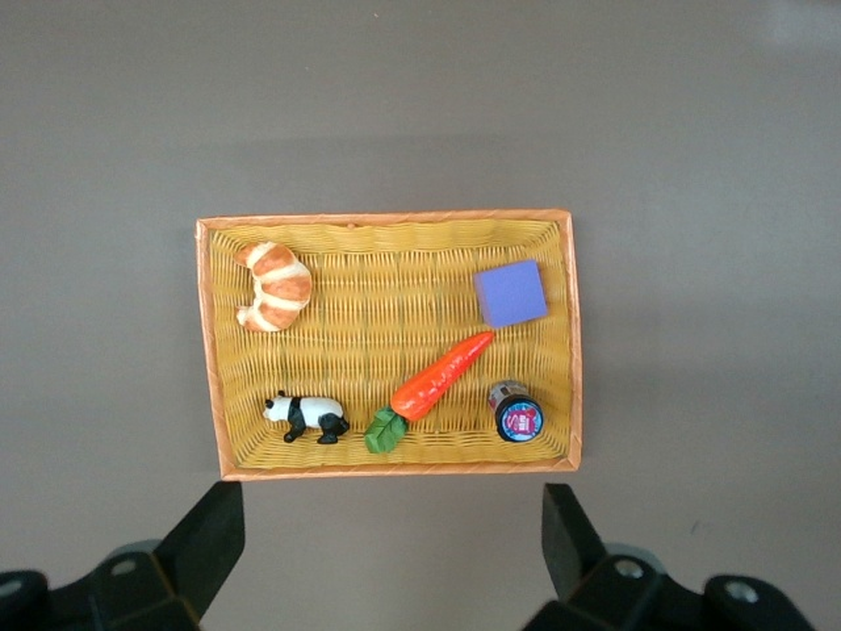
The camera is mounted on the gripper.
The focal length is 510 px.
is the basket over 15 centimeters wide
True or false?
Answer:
true
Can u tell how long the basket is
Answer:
39.7 centimeters
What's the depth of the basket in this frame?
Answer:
59.7 centimeters
